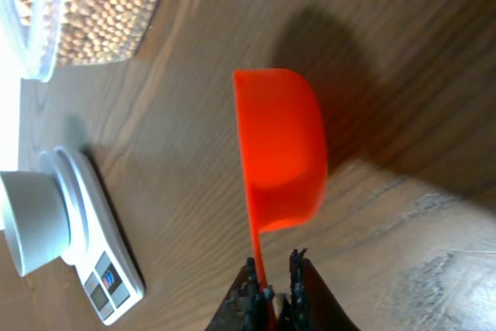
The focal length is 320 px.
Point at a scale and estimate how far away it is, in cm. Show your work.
Position in the image: (95, 253)
Endpoints: (51, 151), (121, 315)
Span in pixels = sqrt((121 - 51)^2 + (315 - 151)^2) = 178 px
True span ≈ 20.4 cm
Depth = focal length * true span / span in pixels = 320 * 20.4 / 178 = 36.7 cm
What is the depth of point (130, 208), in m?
0.318
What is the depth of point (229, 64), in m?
0.180
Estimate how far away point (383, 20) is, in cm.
11.8
